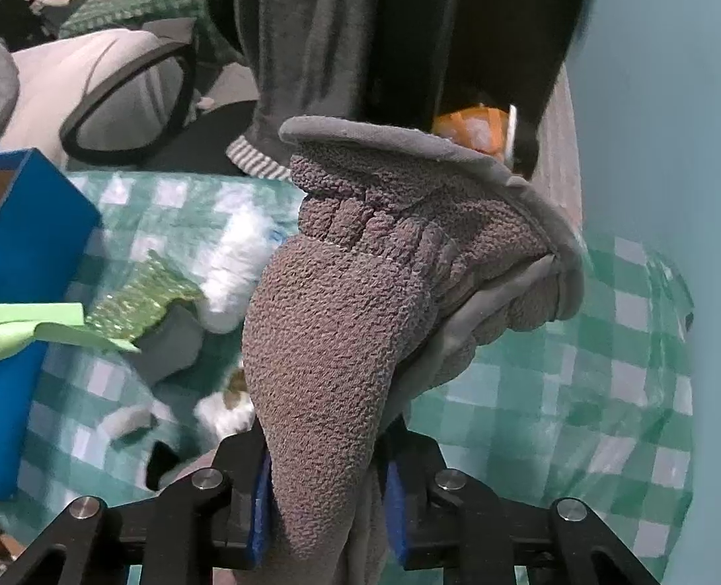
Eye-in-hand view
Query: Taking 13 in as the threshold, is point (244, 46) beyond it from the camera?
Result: Yes.
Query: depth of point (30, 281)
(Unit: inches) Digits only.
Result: 10.4
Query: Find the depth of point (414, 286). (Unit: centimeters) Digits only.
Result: 8.6
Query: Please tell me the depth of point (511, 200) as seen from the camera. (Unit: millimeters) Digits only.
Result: 87
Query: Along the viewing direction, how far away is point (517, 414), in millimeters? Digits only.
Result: 262
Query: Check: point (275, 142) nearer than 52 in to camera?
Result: Yes.
